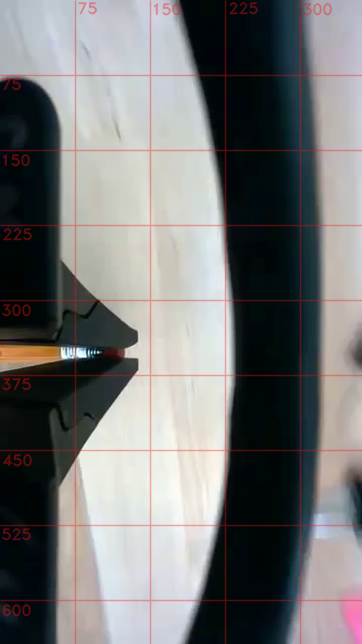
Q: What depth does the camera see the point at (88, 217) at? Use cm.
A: 12.3cm.
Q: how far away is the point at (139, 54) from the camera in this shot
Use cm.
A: 11.4cm.
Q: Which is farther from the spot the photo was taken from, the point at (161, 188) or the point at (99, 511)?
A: The point at (99, 511).
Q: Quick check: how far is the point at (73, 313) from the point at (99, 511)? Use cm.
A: 12.1cm.
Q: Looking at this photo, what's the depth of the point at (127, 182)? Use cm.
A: 12.2cm.
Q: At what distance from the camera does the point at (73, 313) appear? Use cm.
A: 6.4cm.
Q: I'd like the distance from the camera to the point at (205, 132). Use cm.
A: 12.0cm.
